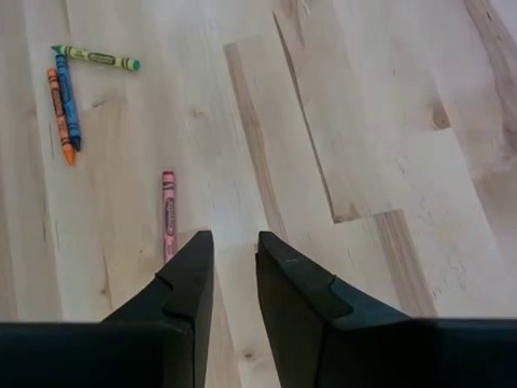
[request] Drawing a vertical divider line midway between the orange crayon at pixel (67, 147) and the red crayon at pixel (168, 176), which side of it is the red crayon at pixel (168, 176) on, right or left?
[reply] right
[request] Laying a cloth over one half of the frame, left or right, which half leaves the yellow-green crayon at pixel (77, 53) covered?
[reply] left
[request] Would moving the gripper rightward in the image take it from the red crayon at pixel (168, 176) toward the orange crayon at pixel (67, 147)?
[reply] no
